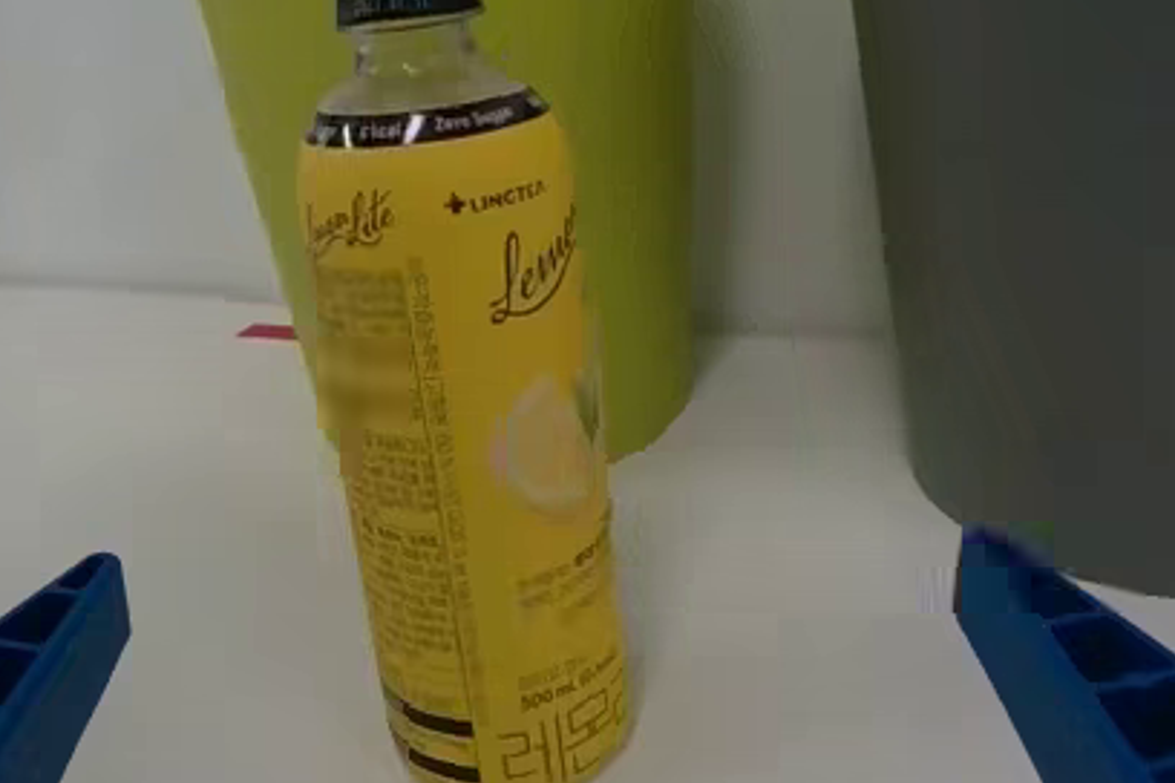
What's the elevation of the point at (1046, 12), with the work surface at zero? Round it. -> ~7 in
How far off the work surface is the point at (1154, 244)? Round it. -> ~4 in
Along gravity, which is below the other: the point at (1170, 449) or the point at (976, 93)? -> the point at (1170, 449)
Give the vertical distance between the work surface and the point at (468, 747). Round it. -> ~1 in
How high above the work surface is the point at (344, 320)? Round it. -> ~5 in
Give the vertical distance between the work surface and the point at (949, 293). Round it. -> ~3 in
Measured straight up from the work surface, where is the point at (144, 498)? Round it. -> ~0 in
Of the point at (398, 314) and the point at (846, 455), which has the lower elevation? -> the point at (846, 455)
